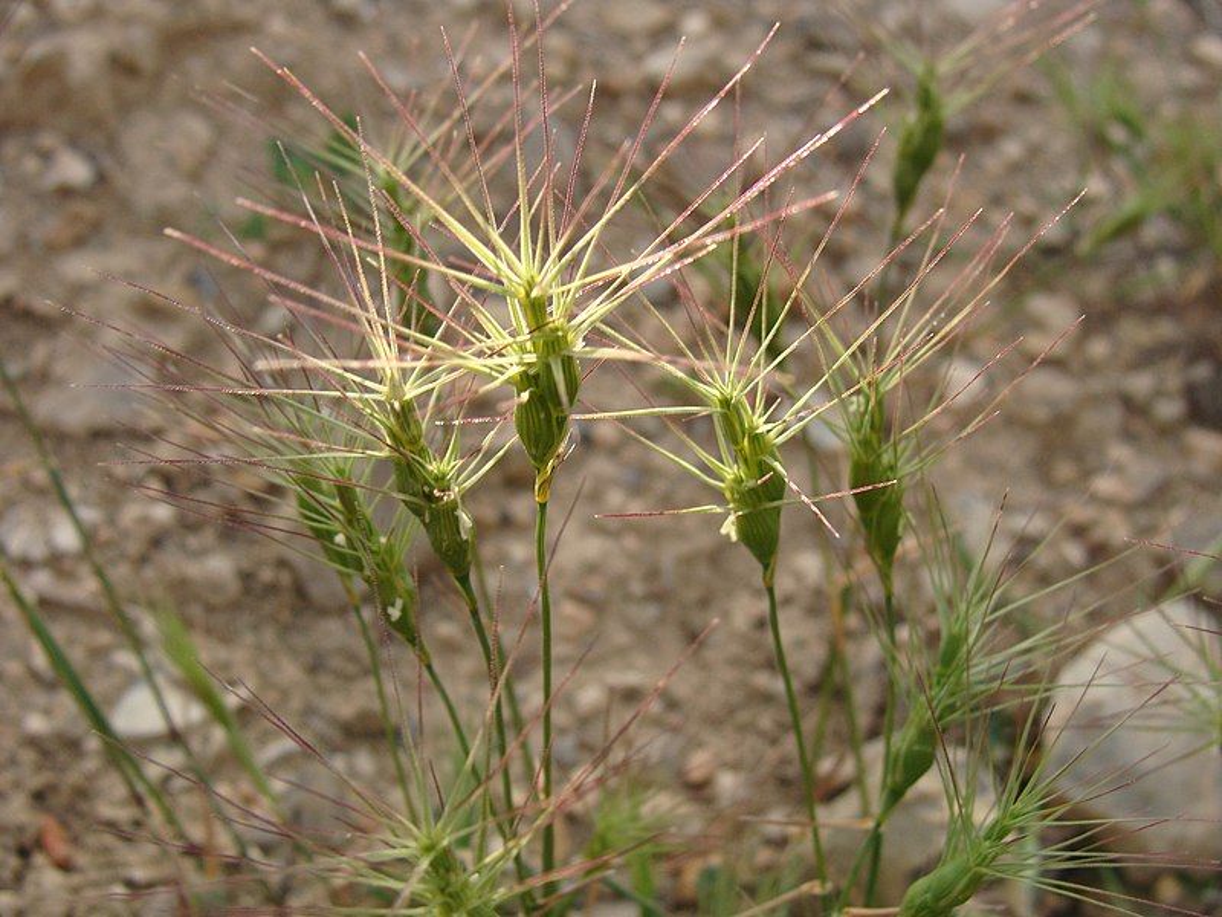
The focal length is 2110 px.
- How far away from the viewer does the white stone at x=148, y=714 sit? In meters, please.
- 0.288 m.
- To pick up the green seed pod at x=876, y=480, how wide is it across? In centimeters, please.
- 0.5 cm.
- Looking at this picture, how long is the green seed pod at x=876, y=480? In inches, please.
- 0.8 in.
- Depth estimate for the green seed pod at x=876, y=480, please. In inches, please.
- 8.6 in.
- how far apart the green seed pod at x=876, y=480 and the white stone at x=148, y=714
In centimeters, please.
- 11.9 cm.
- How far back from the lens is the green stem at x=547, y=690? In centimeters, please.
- 20.9 cm.
